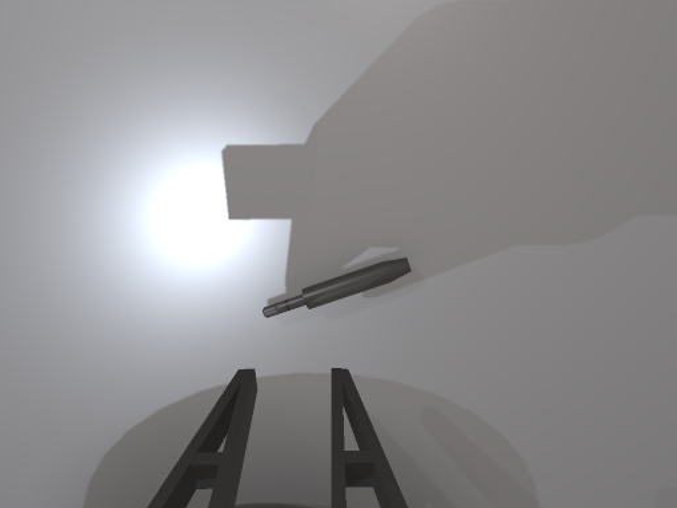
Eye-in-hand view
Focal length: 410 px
The distance between the camera and the surface at (236, 123) comes out to 4.2 inches.
The distance between the camera and the plug near (343, 286) comes out to 4.8 inches.
The real-world distance between the surface at (205, 222) and the plug near (343, 286) is approximately 1.7 inches.
Between the surface at (235, 335) and the surface at (547, 158), the one that lies farther from the camera is the surface at (235, 335).
In camera coordinates, the surface at (663, 223) has a depth of 4.8 inches.
The distance between the camera and the surface at (205, 222) comes out to 4.7 inches.
